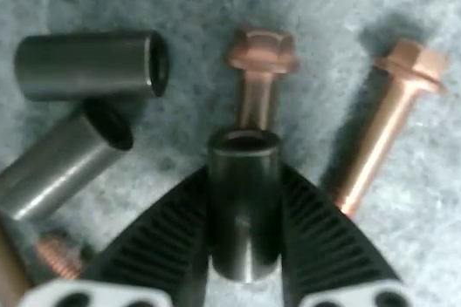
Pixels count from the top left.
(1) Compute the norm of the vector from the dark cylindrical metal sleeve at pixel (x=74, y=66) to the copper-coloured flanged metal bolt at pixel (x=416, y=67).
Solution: 8.4cm.
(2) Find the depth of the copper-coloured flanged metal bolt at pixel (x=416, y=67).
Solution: 9.9cm.
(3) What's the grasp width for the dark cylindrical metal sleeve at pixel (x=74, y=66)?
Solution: 1.6cm.
